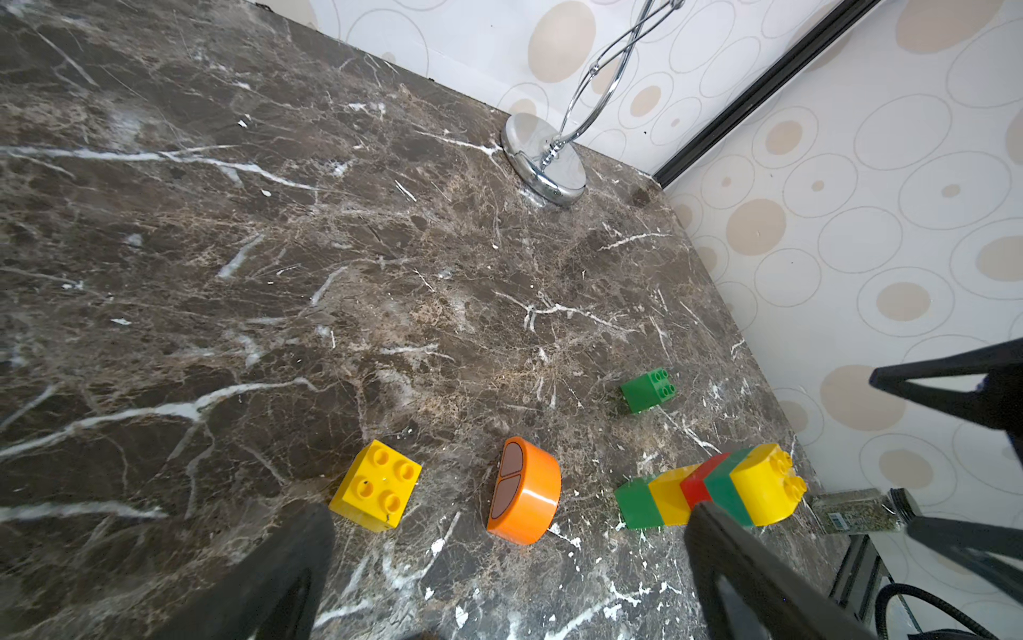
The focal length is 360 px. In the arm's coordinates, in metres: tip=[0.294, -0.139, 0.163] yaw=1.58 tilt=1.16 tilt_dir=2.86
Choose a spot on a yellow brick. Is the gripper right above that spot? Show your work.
Yellow brick: pixel (371, 498)
Where the gripper would land: (358, 556)
Gap right in the image ≈ -0.008 m, after correcting for the viewing angle (in raw pixels, the point is right of the landing spot)
Gap up in the image ≈ 0.022 m
Image right, in the arm's axes = (cos(yaw), sin(yaw)) = (cos(1.58), sin(1.58)) = (-0.009, 1.000)
Image up, in the arm's axes = (-sin(yaw), cos(yaw)) = (-1.000, -0.009)
Move = gap right × image right + gap up × image up = -0.008 × (-0.009, 1.000) + 0.022 × (-1.000, -0.009) = (-0.022, -0.008) m
New position = tip + move = (0.294, -0.139) + (-0.022, -0.008) = (0.272, -0.147) m
Distance to move = √((-0.022)² + (-0.008)²) = 0.023 m
Lined up (within 0.02 m)? 0.023 ≥ 0.02, so no
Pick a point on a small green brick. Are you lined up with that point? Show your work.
Small green brick: pixel (648, 390)
Where the gripper would land: (358, 556)
Gap right in the image ≈ 0.258 m
Gap up in the image ≈ 0.146 m
Image right, in the arm's axes = (cos(yaw), sin(yaw)) = (cos(1.58), sin(1.58)) = (-0.009, 1.000)
Image up, in the arm's axes = (-sin(yaw), cos(yaw)) = (-1.000, -0.009)
Move = gap right × image right + gap up × image up = 0.258 × (-0.009, 1.000) + 0.146 × (-1.000, -0.009) = (-0.148, 0.257) m
New position = tip + move = (0.294, -0.139) + (-0.148, 0.257) = (0.146, 0.118) m
Distance to move = √((-0.148)² + 0.257²) = 0.297 m
Lined up (within 0.02 m)? 0.297 ≥ 0.02, so no
